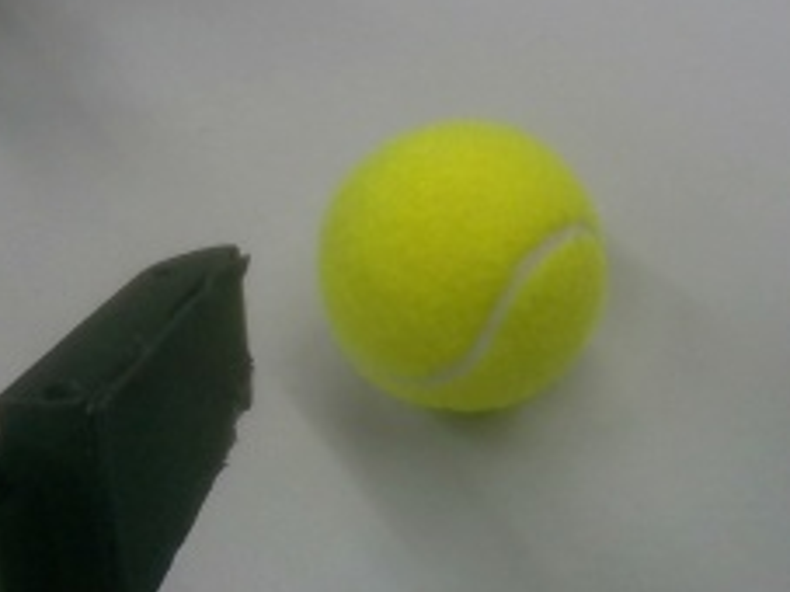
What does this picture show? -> It shows a yellow-green tennis ball on a pale grey surface, with a dark gripper finger to its left.
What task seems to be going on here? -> Probably picking up the tennis ball.
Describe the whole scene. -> A bright yellow-green tennis ball with a curved white seam rests on a plain, pale grey surface. A dark gripper finger with a rough edge reaches in from the lower left. The picture is slightly blurry, and soft shadows fall on the surface.
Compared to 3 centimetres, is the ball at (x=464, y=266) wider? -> Yes.
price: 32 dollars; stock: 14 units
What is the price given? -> The price is 32 dollars.
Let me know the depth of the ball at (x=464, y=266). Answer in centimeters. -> About 14.9 centimetres.
